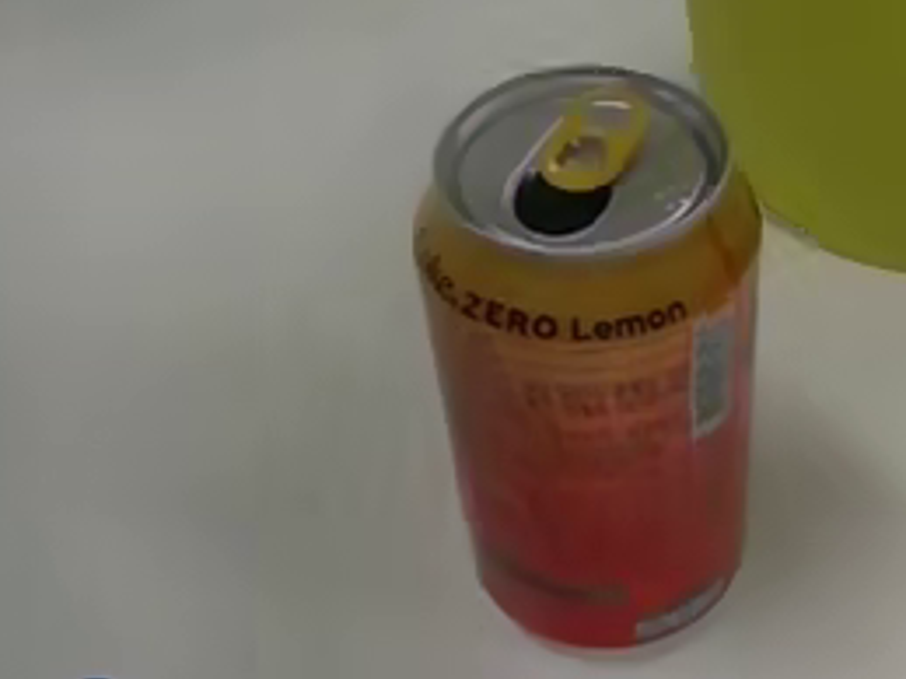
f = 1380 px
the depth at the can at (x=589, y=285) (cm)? 23.7 cm.
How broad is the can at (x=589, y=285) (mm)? 60 mm.
